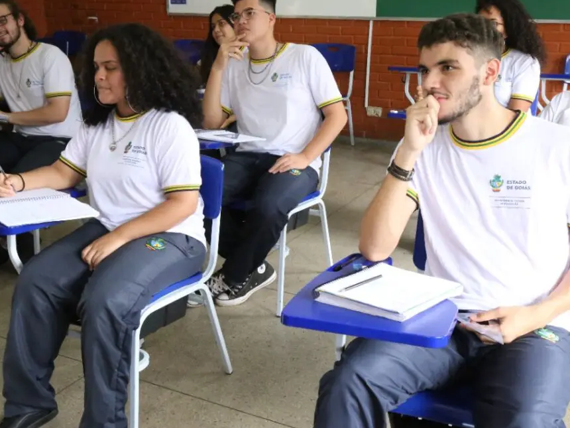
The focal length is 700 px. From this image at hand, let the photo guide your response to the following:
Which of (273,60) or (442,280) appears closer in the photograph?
(442,280)

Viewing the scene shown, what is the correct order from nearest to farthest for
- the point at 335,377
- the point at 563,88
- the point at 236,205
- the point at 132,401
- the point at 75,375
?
the point at 335,377 → the point at 132,401 → the point at 75,375 → the point at 236,205 → the point at 563,88

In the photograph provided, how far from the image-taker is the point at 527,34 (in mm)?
3466

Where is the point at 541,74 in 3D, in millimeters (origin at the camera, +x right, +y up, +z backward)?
(1701, 924, -4734)

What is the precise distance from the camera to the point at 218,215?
2.15 m

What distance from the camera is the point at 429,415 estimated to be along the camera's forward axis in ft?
4.86

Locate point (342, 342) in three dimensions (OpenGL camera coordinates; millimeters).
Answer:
(135, -303, -1656)

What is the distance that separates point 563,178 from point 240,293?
170 cm

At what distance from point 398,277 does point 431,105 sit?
0.41 meters

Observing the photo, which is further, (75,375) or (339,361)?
(75,375)

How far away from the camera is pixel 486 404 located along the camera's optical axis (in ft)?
4.67

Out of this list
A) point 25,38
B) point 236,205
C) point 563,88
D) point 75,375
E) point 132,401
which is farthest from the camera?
point 563,88

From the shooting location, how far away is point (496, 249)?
1.64m

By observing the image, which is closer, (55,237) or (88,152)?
(88,152)

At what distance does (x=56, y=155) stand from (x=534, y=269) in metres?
2.39

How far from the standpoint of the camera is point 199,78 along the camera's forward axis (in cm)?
236

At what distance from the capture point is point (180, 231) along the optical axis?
2.12 metres

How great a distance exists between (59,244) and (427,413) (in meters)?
1.21

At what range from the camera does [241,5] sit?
3.12m

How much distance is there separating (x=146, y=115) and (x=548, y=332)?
1.32m

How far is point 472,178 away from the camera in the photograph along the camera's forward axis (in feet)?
5.44

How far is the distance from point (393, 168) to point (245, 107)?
5.14 ft

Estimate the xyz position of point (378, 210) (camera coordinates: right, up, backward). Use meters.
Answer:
(0.23, 0.01, -1.73)
